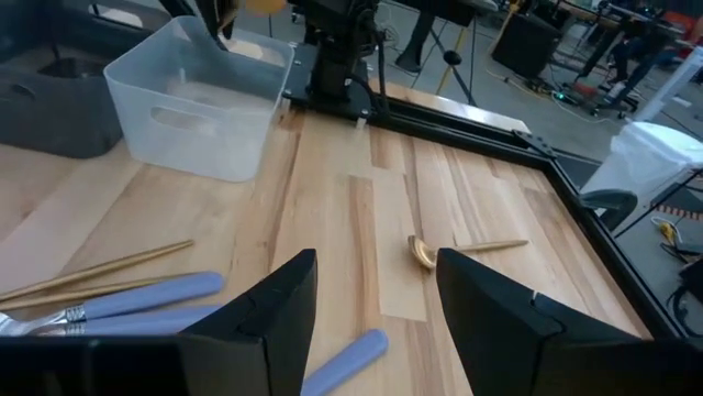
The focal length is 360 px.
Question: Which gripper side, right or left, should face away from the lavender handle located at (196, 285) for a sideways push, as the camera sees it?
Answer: Right.

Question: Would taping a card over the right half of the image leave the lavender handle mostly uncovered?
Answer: Yes.

